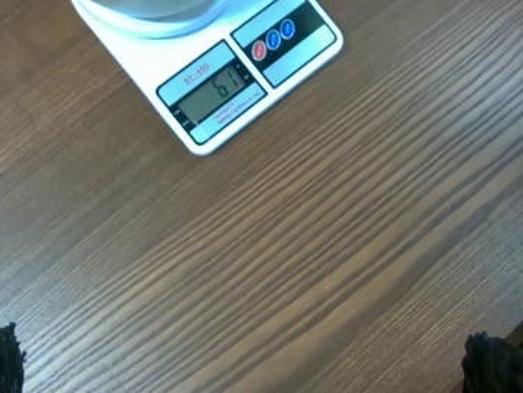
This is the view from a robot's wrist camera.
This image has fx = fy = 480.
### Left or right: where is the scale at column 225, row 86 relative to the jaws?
left

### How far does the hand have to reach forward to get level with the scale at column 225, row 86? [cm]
28.9

